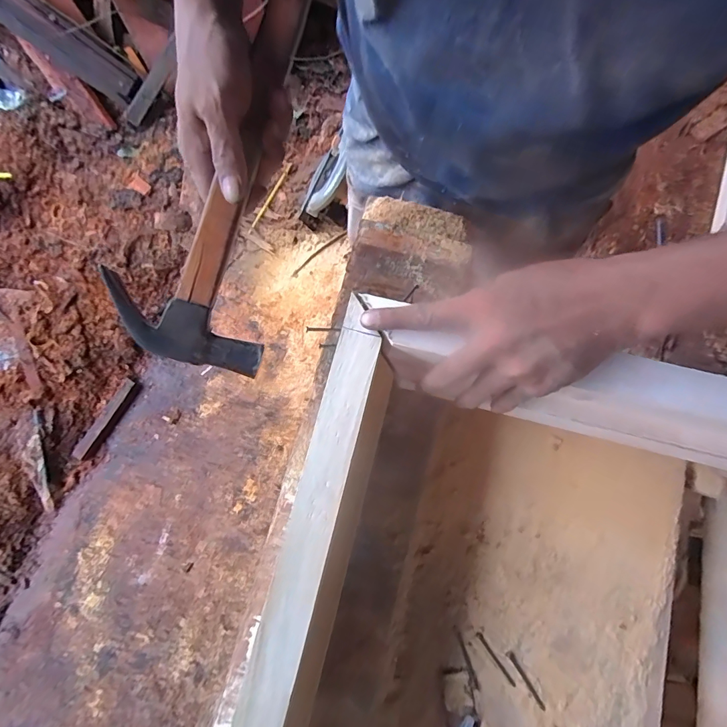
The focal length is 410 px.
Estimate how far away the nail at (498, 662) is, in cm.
35.3
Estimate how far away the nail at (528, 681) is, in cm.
34.9
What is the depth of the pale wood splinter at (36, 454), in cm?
113.4
